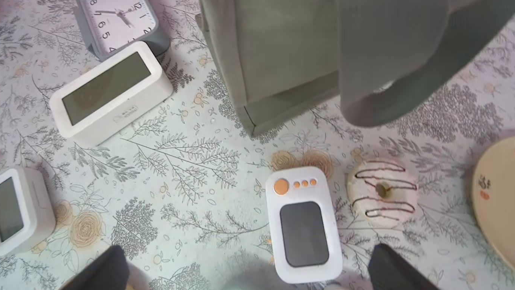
Jaw opening for the orange-button alarm clock, in centimeters? Digits only.
=> 6.6
what's the real distance the orange-button alarm clock at [304, 224] to the doughnut at [382, 193]
I need it in centimeters. Digits only.
=> 9.2
